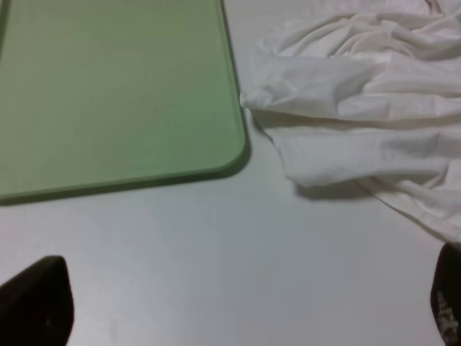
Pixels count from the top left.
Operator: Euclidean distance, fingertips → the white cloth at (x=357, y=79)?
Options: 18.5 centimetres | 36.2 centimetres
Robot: 36.2 centimetres
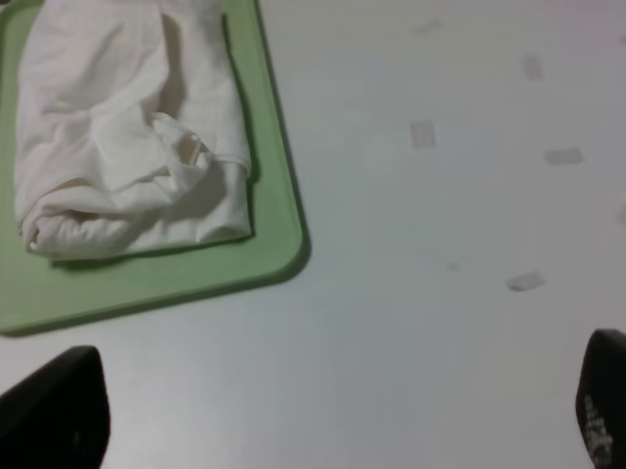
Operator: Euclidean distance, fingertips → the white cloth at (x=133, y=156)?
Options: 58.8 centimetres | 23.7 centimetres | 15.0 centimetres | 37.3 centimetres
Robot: 37.3 centimetres
